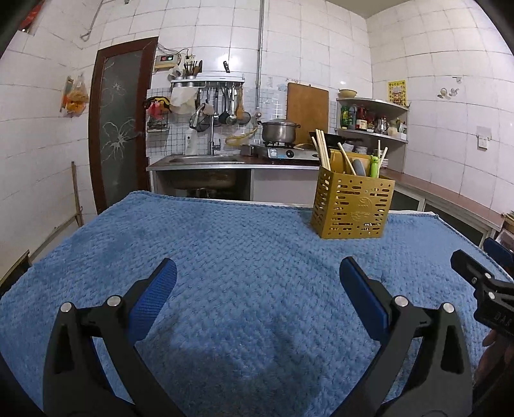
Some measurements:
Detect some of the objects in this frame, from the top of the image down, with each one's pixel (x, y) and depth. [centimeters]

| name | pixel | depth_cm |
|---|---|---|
| yellow bowl | [344, 93] | 157.2 |
| wooden cutting board | [307, 106] | 162.6 |
| green bottle | [344, 110] | 167.1 |
| metal ladle | [231, 120] | 142.3 |
| metal kettle | [381, 126] | 143.8 |
| silver cooking pot | [282, 130] | 128.4 |
| metal faucet | [212, 147] | 145.1 |
| gas stove | [281, 153] | 121.1 |
| gold utensil basket | [346, 206] | 34.1 |

